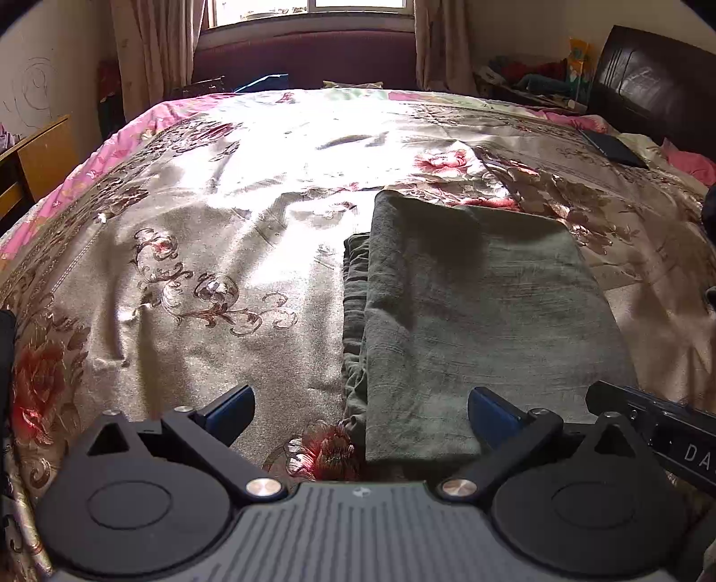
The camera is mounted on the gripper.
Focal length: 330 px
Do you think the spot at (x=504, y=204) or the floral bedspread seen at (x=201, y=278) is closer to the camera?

The floral bedspread seen at (x=201, y=278)

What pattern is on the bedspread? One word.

Floral

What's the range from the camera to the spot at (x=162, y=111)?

34.2 inches

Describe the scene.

A folded grey-green cloth lies on a bed covered with a shiny, patterned bedspread, with the gripper's blue-tipped fingers in front. Behind the bed are a bright window with curtains and some items piled up near a dark padded piece of furniture.

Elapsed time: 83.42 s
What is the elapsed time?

83.42 s

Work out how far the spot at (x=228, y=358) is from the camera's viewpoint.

8.0 inches

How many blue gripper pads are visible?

There are two blue gripper pads.

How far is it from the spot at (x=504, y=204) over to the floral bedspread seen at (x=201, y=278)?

12.9 inches

